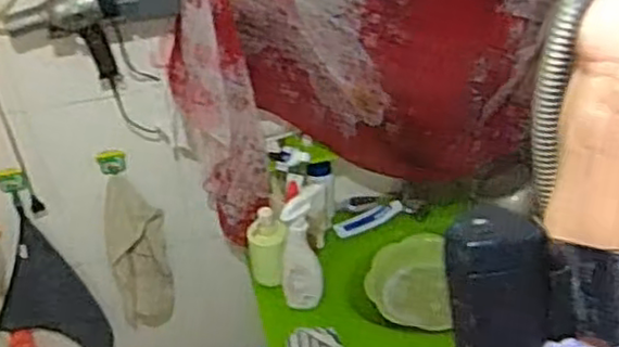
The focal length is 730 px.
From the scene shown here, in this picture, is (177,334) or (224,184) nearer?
(224,184)

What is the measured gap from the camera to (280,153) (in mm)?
1478

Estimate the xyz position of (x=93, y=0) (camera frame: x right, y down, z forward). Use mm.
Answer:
(-351, -283, 1208)

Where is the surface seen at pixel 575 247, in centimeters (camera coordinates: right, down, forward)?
(9.8, 2.7, 26.3)

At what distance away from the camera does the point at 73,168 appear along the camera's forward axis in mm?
1475

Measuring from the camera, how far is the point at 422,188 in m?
1.55

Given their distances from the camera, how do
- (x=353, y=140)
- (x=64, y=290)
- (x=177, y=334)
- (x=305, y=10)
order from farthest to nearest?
(x=177, y=334) → (x=64, y=290) → (x=353, y=140) → (x=305, y=10)

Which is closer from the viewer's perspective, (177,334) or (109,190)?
(109,190)

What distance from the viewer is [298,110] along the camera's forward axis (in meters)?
1.44

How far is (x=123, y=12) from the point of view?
4.167 feet

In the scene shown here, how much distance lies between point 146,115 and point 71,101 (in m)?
0.14

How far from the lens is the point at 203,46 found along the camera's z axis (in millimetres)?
1250

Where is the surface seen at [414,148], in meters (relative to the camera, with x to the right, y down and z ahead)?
(0.208, -0.050, 1.435)

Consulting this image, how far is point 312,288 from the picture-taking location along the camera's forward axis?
4.644ft

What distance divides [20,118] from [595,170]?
1.30m

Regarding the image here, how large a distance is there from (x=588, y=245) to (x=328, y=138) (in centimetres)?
119.3

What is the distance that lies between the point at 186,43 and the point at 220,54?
62 mm

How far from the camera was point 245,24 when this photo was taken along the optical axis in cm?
132.8

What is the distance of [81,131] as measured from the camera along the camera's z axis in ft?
4.70

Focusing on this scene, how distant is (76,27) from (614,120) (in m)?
1.10

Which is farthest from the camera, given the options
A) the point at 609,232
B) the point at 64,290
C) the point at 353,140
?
the point at 64,290

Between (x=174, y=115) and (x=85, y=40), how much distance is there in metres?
0.22

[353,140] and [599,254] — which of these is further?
[353,140]
